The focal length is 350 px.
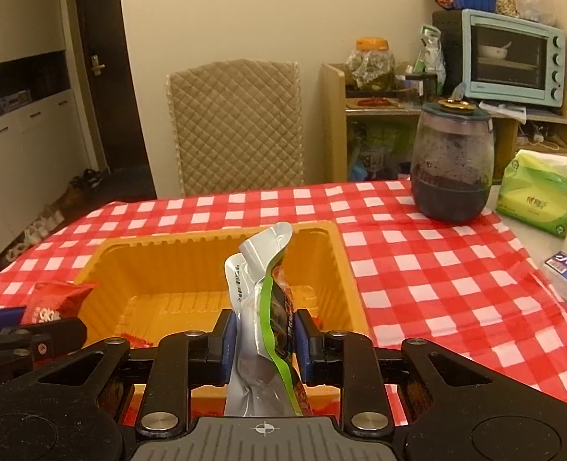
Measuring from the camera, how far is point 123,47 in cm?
250.8

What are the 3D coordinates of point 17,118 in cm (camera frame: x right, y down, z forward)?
(-180.9, -77.6, 185.9)

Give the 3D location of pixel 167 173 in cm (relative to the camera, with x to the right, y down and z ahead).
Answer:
(-47.9, -23.6, 142.4)

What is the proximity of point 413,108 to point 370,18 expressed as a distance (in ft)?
1.509

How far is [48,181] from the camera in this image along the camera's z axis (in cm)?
225.6

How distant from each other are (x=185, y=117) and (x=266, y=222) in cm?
71.7

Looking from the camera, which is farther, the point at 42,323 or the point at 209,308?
the point at 209,308

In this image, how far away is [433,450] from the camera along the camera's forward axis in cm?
4.7

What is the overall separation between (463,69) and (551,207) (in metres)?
0.716

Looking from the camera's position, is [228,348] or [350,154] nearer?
[228,348]

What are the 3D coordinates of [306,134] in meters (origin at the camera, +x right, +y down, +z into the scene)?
(0.090, -0.368, 1.336)

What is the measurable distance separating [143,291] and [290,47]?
1101mm

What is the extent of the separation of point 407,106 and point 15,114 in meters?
2.381

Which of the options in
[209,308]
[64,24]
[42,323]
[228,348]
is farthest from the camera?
[64,24]

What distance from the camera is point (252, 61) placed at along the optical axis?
3.398ft

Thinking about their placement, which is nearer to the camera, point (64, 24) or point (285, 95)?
point (285, 95)

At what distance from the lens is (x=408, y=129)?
132.2cm

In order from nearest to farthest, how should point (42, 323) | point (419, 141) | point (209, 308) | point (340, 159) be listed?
1. point (42, 323)
2. point (209, 308)
3. point (419, 141)
4. point (340, 159)

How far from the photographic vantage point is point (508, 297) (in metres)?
0.333

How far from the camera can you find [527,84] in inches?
37.37

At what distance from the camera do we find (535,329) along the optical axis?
287 mm

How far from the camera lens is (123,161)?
3.029m

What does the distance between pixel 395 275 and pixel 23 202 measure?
248.4 cm
